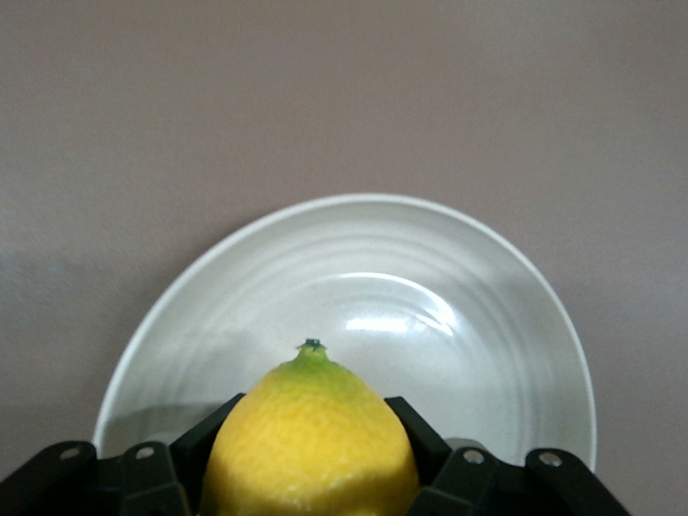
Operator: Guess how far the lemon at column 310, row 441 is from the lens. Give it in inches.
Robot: Approximately 3.9 inches.
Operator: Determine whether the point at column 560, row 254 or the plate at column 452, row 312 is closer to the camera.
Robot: The plate at column 452, row 312.
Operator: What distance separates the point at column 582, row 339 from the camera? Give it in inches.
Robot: Approximately 8.4 inches.
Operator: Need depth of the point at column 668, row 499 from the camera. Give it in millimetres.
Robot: Approximately 223 millimetres.
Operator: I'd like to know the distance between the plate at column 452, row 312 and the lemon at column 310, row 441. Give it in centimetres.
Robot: Approximately 9.9 centimetres.
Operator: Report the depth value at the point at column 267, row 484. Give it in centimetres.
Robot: Approximately 9.4 centimetres.
